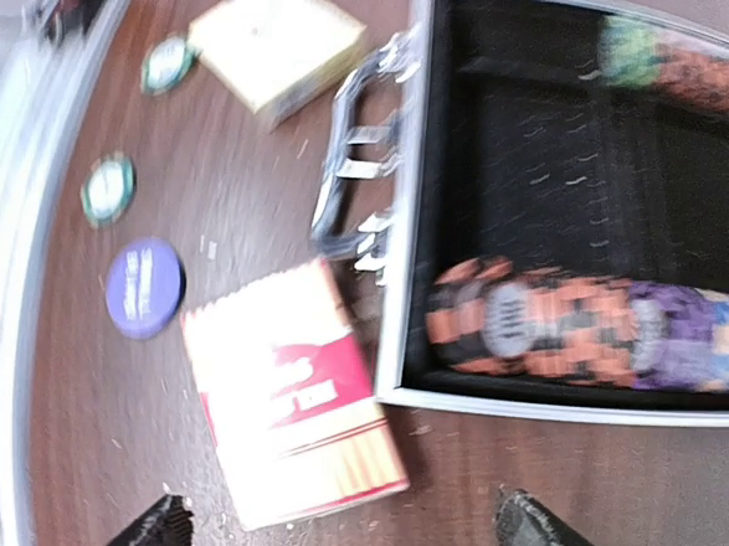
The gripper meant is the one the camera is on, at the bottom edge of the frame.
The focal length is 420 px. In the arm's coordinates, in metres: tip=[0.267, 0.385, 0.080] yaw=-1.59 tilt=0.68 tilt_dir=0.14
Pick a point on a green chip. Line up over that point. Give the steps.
Green chip: at (109, 186)
Going straight down, the gripper lands at: (362, 485)
Gap right in the picture ~ -0.140 m
Gap up in the picture ~ 0.145 m
Picture right, in the arm's axes = (cos(yaw), sin(yaw)) = (cos(-1.59), sin(-1.59)) = (-0.019, -1.000)
Picture up, in the arm's axes = (-sin(yaw), cos(yaw)) = (1.000, -0.019)
Move = gap right * picture right + gap up * picture up = -0.140 * (-0.019, -1.000) + 0.145 * (1.000, -0.019) = (0.148, 0.137) m
New position = tip + move = (0.267, 0.385) + (0.148, 0.137) = (0.415, 0.522) m
Length of the move = sqrt(0.148**2 + 0.137**2) = 0.202 m
Lined up to begin with (within 0.02 m)? 0.202 >= 0.02, so no
